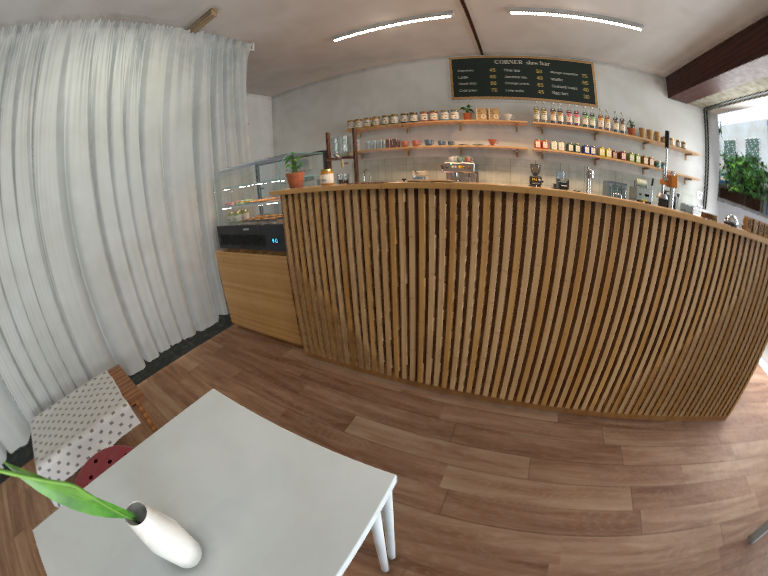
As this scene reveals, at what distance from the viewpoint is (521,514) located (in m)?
0.83

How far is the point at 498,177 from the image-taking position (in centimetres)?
307.2

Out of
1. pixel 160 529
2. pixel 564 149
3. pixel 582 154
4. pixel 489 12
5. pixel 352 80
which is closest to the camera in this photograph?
pixel 160 529

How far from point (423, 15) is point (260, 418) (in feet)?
9.86

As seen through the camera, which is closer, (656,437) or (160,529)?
(160,529)

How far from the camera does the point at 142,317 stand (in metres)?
1.59

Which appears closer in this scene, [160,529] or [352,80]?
[160,529]

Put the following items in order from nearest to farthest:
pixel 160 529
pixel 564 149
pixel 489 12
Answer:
pixel 160 529
pixel 489 12
pixel 564 149

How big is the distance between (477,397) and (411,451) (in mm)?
513

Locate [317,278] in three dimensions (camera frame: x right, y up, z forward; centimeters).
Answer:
(-38.4, 5.5, 165.9)

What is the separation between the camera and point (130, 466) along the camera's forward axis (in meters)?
0.42

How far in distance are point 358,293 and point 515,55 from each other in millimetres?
3287

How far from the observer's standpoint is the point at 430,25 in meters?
1.96

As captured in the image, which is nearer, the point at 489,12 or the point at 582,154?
the point at 489,12

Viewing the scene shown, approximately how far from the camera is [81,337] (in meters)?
1.15

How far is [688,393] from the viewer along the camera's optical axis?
899 mm

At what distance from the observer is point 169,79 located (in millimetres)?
1385

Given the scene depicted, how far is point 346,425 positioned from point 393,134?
3.36m

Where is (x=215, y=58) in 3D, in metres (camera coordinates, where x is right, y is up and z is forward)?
(-1.452, 1.978, 1.666)

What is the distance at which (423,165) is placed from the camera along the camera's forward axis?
133.73 inches

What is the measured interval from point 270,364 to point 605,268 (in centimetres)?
205.4

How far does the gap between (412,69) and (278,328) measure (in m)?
3.37

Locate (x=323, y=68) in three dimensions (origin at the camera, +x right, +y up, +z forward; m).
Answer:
(-0.789, 2.863, 3.007)
